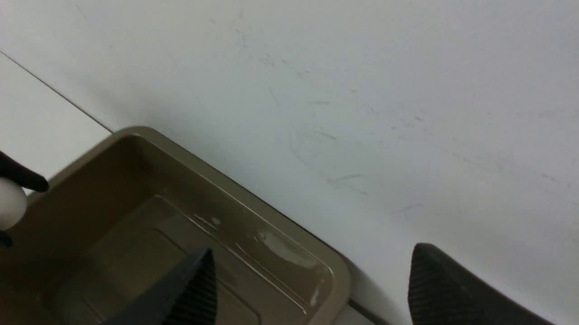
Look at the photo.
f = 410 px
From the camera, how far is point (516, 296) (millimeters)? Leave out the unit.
220
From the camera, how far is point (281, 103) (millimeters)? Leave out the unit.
233
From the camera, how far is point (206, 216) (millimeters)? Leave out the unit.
443
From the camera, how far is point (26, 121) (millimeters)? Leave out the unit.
600
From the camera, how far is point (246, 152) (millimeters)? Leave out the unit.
315
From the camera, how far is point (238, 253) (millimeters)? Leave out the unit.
440
